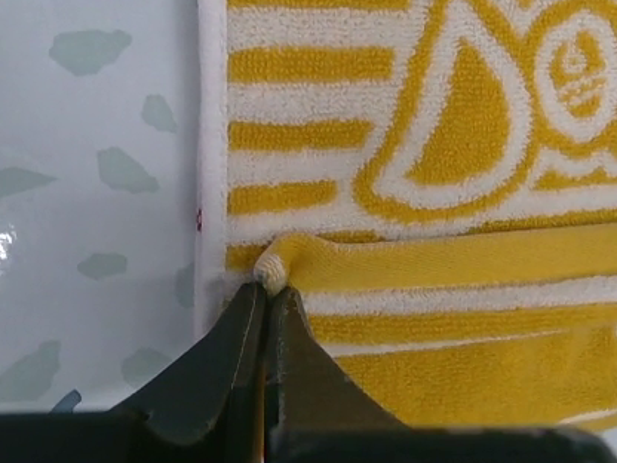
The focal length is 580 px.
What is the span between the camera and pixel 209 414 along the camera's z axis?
73 mm

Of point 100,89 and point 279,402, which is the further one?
point 100,89

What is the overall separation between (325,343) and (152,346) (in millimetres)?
48

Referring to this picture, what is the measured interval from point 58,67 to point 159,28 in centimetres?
2.4

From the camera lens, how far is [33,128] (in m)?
0.127

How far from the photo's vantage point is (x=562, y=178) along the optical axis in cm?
17.9

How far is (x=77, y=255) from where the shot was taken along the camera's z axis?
0.462 ft

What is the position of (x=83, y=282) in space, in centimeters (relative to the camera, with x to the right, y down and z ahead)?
(-5.6, 1.3, 14.4)

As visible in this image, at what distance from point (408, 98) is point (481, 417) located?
11.3cm

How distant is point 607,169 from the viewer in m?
0.183

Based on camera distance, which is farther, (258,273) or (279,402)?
(258,273)

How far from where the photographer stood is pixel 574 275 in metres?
0.183

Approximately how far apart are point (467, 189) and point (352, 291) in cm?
4.5

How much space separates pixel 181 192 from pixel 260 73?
0.115 feet

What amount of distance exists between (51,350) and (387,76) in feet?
0.365

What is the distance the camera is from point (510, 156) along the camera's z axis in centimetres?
16.9

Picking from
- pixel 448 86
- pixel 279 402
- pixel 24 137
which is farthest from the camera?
pixel 448 86

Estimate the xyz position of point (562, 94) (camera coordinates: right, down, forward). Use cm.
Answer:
(7.4, -4.0, 16.8)

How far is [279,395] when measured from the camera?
0.081m

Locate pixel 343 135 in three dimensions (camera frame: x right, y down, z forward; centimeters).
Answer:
(0.9, -2.5, 15.0)

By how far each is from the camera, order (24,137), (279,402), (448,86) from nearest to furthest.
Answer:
(279,402) → (24,137) → (448,86)

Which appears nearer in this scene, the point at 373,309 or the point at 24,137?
the point at 24,137

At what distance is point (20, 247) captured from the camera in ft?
0.445
